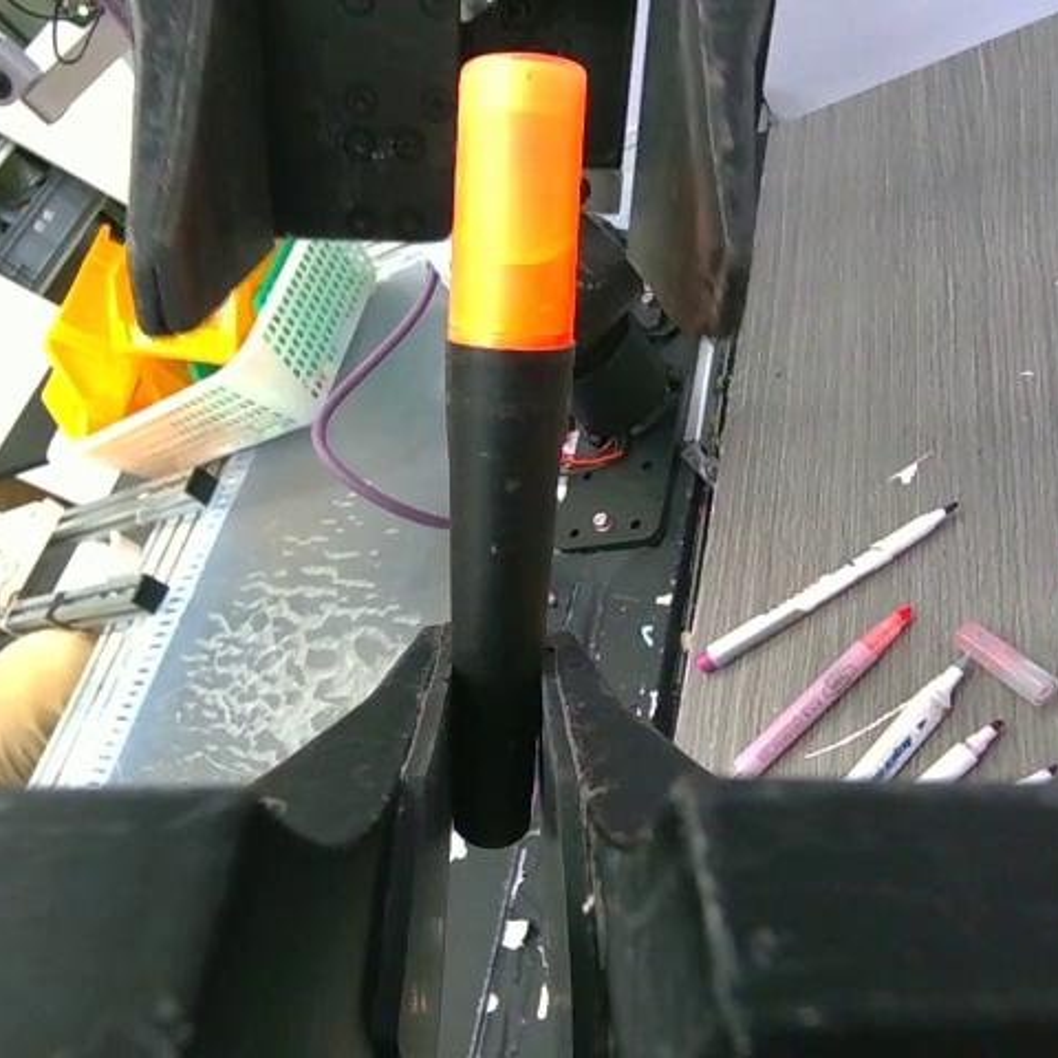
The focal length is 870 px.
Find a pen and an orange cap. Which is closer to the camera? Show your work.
Pen: at (882, 552), depth ≈ 38.5 cm
Orange cap: at (519, 100), depth ≈ 9.6 cm
Depths: 9.6 < 38.5
Closer to the camera: orange cap
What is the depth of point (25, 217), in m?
3.68
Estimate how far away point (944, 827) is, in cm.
3.3
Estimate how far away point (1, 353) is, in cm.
317.4
